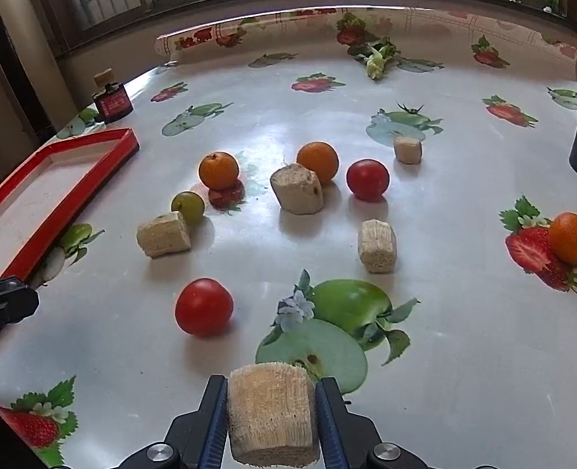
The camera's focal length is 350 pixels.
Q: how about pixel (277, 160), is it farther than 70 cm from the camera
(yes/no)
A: no
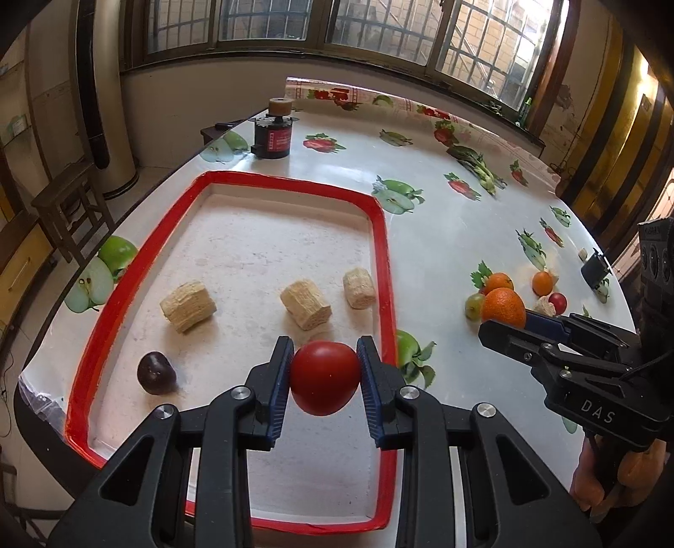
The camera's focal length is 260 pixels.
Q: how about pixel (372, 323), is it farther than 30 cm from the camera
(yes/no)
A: no
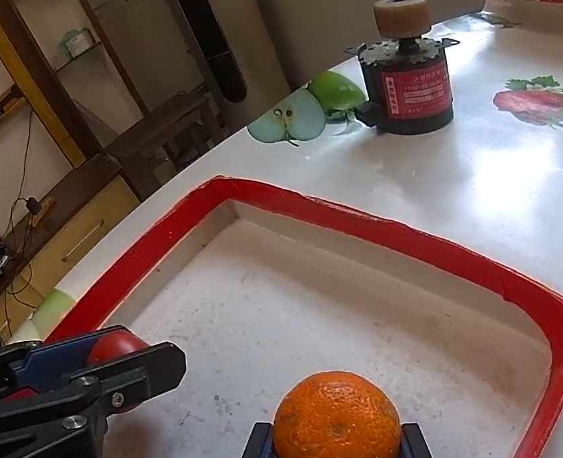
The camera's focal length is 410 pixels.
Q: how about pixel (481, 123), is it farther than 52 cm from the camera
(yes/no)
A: no
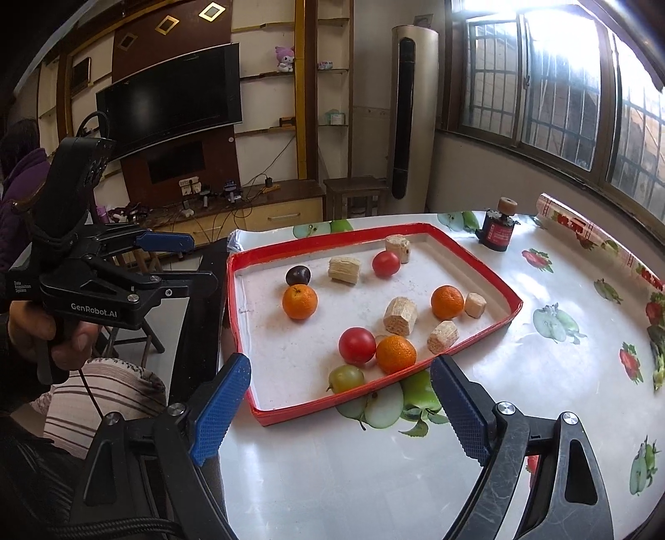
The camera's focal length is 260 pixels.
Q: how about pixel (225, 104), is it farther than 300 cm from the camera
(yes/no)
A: no
